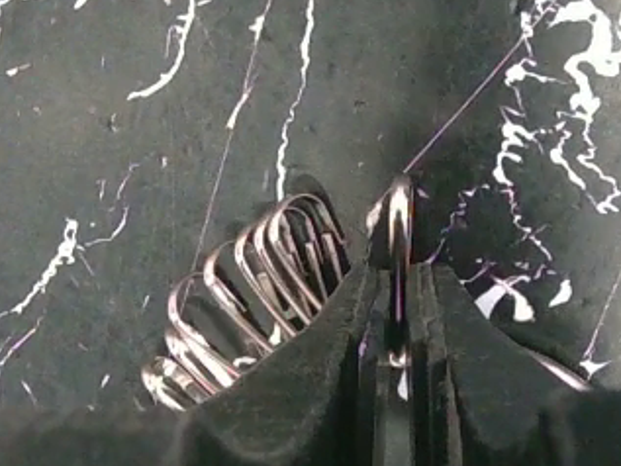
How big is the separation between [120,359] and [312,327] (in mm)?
85

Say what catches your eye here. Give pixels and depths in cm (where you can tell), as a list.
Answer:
- thin keyring [402,214]
- plain silver keys [247,288]: 16.3 cm

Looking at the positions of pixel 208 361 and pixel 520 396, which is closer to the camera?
pixel 520 396

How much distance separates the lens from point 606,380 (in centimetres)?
14.8

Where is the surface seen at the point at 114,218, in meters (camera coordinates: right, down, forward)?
(-0.040, -0.003, 0.168)

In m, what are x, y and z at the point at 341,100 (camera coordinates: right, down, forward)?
(0.006, -0.025, 0.146)

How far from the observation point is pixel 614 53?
5.10 inches

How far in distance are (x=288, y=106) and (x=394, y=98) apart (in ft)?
0.068

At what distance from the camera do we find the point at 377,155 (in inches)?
5.81

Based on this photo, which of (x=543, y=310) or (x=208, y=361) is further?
(x=208, y=361)

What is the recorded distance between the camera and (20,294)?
0.180 meters

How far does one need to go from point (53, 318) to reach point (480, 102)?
0.344 feet

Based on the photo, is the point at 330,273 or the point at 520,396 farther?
the point at 330,273

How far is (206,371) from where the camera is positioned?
172 millimetres

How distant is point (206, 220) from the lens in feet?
0.531

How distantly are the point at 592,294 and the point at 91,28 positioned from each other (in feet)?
0.364

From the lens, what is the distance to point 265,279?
0.525 feet

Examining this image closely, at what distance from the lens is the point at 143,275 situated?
170 mm
